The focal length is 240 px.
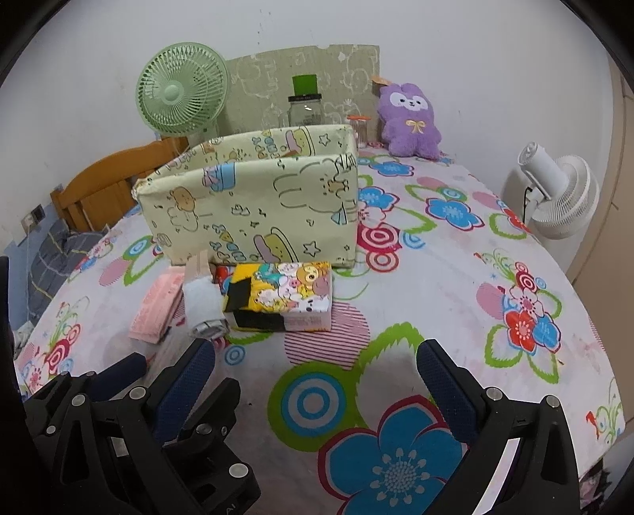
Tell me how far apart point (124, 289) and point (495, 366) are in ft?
1.17

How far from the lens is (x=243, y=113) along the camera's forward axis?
1.798 ft

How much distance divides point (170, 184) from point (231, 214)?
0.06 m

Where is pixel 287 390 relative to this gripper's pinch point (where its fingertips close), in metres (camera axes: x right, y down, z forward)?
(-0.018, 0.035, 0.005)

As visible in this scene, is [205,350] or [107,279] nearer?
[205,350]

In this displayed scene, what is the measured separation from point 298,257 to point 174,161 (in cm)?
18.2

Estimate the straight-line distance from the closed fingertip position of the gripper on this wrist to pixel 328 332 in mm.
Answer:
35

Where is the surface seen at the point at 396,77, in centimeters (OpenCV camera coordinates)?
(20.9, -49.5, 45.2)

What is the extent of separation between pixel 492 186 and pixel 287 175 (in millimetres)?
780

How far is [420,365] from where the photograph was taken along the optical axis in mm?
107

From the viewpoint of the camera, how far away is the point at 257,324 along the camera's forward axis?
6.25 inches

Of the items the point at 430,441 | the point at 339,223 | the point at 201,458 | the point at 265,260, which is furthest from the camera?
the point at 265,260

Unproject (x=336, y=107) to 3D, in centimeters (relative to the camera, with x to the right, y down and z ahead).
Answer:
(5.5, -42.5, 53.0)

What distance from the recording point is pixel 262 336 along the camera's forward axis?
0.17m

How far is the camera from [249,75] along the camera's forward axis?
18.59 inches

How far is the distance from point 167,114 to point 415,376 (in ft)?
1.85

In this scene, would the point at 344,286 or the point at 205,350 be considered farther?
the point at 344,286

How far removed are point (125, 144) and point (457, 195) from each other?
38.22 inches

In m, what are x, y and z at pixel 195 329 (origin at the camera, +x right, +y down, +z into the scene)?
(-0.082, 0.040, 0.151)

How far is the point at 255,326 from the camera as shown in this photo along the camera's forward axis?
0.16 metres

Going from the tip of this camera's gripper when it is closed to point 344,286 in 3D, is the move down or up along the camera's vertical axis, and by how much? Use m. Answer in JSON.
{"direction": "up", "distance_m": 0.025}

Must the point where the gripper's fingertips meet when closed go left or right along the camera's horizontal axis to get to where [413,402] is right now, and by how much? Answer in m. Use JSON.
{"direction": "right", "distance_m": 0.056}

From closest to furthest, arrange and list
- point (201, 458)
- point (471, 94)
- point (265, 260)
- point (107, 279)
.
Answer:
point (201, 458), point (265, 260), point (107, 279), point (471, 94)

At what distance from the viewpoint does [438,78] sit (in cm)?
42.8

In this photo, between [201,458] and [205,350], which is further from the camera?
[205,350]

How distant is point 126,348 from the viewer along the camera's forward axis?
15.8 centimetres

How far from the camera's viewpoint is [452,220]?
0.26 metres
